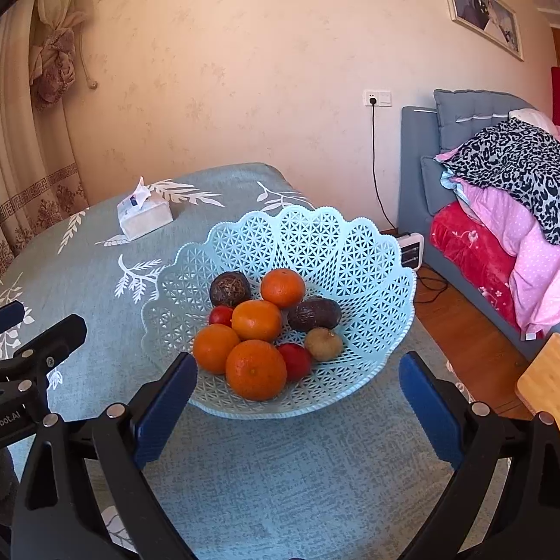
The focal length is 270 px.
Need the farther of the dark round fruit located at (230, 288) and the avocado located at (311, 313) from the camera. The dark round fruit.
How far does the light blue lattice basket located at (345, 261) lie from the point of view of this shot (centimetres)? 25.3 centimetres.
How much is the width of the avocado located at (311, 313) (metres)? 0.022 metres.
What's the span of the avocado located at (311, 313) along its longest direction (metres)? 0.041 metres.
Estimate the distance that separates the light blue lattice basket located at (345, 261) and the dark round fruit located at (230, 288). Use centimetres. 11.2 centimetres.
